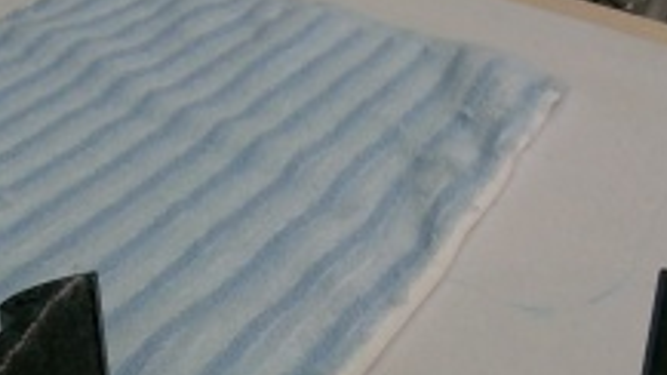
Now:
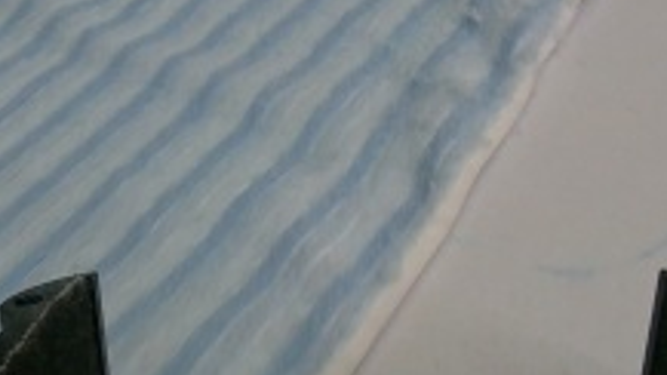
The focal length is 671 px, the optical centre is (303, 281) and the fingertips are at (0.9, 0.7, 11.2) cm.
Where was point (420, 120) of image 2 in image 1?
[423, 187]
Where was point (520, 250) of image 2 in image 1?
[500, 290]
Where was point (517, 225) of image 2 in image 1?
[498, 272]
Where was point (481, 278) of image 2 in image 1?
[469, 308]
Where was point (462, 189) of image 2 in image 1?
[456, 241]
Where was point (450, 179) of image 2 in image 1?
[447, 233]
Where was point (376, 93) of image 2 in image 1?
[388, 164]
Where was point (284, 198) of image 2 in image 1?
[315, 236]
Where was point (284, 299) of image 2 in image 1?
[315, 310]
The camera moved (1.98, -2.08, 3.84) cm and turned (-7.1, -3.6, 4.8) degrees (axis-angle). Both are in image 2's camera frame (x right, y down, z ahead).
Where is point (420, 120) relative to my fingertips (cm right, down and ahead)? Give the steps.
In image 1: (423, 187)
Lens distortion: small
With the camera's turn undone = (423, 187) rotated by (7.1, 3.6, -4.8) degrees = (459, 86)
Disparity in x = 459 - 420 = 39 px
Pixels from centre = 459 - 303 = 156 px
Depth = (focal length · move right - pixels from centre · move ahead) / disparity = (671 · 1.98 - 156 · 3.84) / 39 = (1328.58 - 599.04) / 39 = 729.54 / 39 = 18.7 cm
Right of the camera = (x - centre x) · depth / focal length = (420 - 303) · 18.7 / 671 = 3.3 cm
Down from the camera = (y - centre y) · depth / focal length = (120 - 281) · 18.7 / 671 = -4.5 cm
Offset = (right, down, depth) - fingertips = (3.3, -4.5, 18.7) - (0.9, 0.7, 11.2) = (2.4, -5.2, 7.5) cm
Between the fingers? no
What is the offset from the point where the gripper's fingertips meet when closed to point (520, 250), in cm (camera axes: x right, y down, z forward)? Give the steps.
In image 1: (500, 290)
Lens distortion: small
With the camera's turn undone = (500, 290) rotated by (7.1, 3.6, -4.8) degrees = (545, 187)
Disparity in y = 187 - 250 = -63 px
Pixels from centre = 187 - 281 = -94 px
Depth = (focal length · move down - pixels from centre · move ahead) / disparity = (671 · (-2.08) - (-94) · 3.84) / (-63) = (-1395.68 - (-360.96)) / (-63) = -1034.72 / (-63) = 16.4 cm
Right of the camera = (x - centre x) · depth / focal length = (520 - 303) · 16.4 / 671 = 5.3 cm
Down from the camera = (y - centre y) · depth / focal length = (250 - 281) · 16.4 / 671 = -0.8 cm
Offset = (right, down, depth) - fingertips = (5.3, -0.8, 16.4) - (0.9, 0.7, 11.2) = (4.4, -1.5, 5.2) cm
Between the fingers? no
